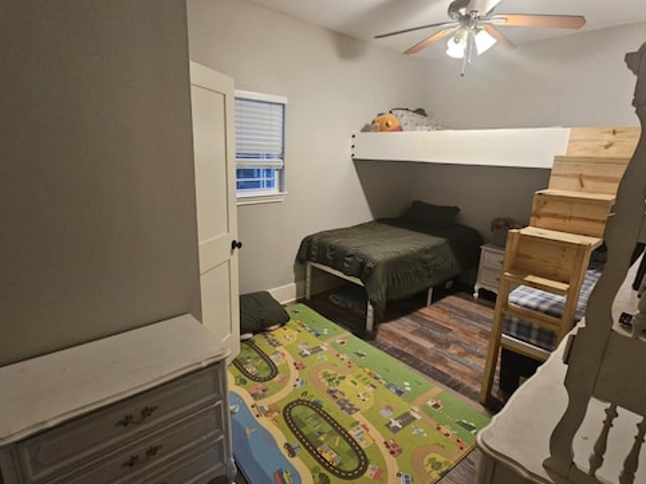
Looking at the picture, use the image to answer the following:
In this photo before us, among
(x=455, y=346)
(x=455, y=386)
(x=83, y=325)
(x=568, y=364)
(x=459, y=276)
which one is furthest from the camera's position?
(x=459, y=276)

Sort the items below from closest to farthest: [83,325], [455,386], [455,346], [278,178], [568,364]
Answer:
[568,364], [83,325], [455,386], [455,346], [278,178]

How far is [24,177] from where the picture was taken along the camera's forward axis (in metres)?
1.17

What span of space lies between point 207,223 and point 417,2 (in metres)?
2.29

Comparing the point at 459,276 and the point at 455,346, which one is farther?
the point at 459,276

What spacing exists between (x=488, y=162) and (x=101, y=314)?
2871mm

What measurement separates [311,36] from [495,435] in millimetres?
3390

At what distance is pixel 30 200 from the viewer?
119 cm

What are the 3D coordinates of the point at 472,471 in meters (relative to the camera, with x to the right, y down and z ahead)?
(0.75, 1.15, 1.76)

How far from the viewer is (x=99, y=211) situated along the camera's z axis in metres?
1.34

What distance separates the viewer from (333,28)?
10.8ft

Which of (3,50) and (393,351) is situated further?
(393,351)

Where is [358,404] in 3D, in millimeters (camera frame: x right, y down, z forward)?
(220, 1014, 2171)

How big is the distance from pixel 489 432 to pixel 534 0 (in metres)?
2.98

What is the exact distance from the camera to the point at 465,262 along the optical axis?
150 inches

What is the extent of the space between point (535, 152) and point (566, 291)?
123 cm

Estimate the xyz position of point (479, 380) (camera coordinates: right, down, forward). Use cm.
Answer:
(110, 97, 246)

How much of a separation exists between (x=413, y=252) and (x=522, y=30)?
89.7 inches

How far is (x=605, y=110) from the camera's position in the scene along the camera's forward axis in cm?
316

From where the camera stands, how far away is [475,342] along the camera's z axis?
293 centimetres

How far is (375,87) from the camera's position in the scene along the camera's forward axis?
3.89 meters

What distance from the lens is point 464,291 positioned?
400 centimetres

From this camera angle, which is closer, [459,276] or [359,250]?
[359,250]
